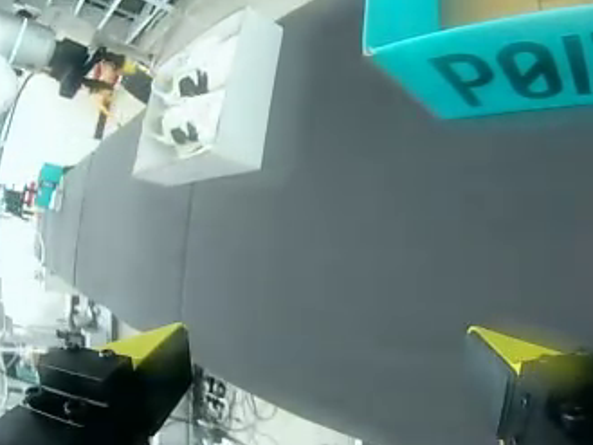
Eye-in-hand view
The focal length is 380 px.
[INFO] the spot at pixel (303,366) camera range: 51.4 centimetres
[INFO] camera depth of the spot at pixel (6,222): 346.6 centimetres
[INFO] the spot at pixel (78,227) vs the spot at pixel (310,215) farther: the spot at pixel (78,227)
[INFO] farthest of the spot at pixel (384,184) and the spot at pixel (291,341): the spot at pixel (291,341)
[INFO] measured depth of the spot at pixel (76,260): 165.3 centimetres
[INFO] real distance the spot at pixel (76,260) to the spot at pixel (78,227): 16.4 centimetres
